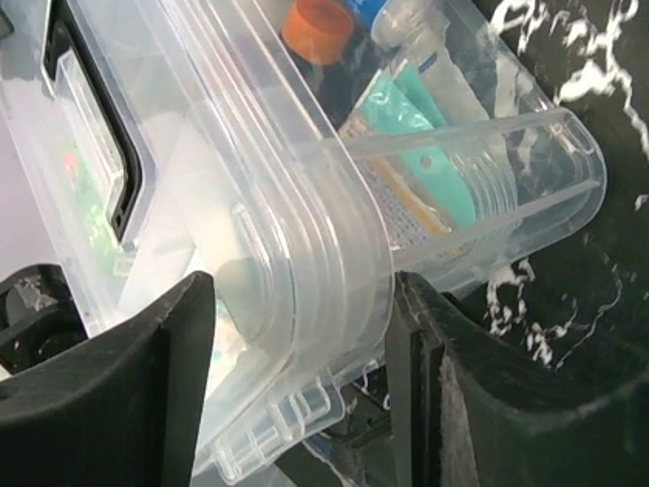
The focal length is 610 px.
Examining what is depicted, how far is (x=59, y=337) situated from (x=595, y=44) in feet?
1.288

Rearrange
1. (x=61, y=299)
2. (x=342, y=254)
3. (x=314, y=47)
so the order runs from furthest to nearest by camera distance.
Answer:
(x=61, y=299)
(x=314, y=47)
(x=342, y=254)

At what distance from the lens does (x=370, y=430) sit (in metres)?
0.354

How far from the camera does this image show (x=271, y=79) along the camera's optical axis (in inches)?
5.63

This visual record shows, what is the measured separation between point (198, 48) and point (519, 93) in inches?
4.78

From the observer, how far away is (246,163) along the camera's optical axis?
13.4 centimetres

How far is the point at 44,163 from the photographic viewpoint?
24.6 cm

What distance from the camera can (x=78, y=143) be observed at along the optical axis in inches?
8.31

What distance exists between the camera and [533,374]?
0.083m

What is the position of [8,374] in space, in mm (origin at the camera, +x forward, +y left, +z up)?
(420, 216, -89)

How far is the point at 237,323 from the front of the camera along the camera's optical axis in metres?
0.148

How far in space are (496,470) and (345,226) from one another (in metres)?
0.077

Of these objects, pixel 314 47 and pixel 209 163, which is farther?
pixel 314 47

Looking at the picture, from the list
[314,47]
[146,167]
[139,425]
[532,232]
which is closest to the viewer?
[139,425]

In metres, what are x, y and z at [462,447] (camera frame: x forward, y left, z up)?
(0.076, -0.017, -0.025)

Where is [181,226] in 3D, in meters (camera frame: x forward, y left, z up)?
(0.164, 0.038, 0.005)

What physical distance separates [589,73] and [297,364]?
13.7cm

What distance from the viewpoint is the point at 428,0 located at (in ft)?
0.709

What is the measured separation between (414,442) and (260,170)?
64 mm

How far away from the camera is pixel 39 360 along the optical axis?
43.3 centimetres

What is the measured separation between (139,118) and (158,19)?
2.9 cm

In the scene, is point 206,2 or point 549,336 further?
point 549,336

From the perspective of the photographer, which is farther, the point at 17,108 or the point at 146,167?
the point at 17,108
